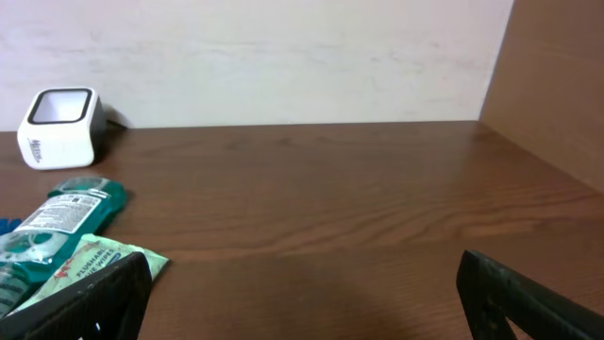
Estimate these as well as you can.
(1) In order to align with the barcode label at 61,213, should the arm translate left or right?
Solution: left
(2) How far forward is the pale green packet, measured from the fingertips along where the gripper points (cm)? Don't use digits.
Solution: fifteen centimetres
(3) From the fingertips, how far forward (along the gripper axis) is the barcode label at 61,213 (cm)? Don't use digits.
Solution: nineteen centimetres
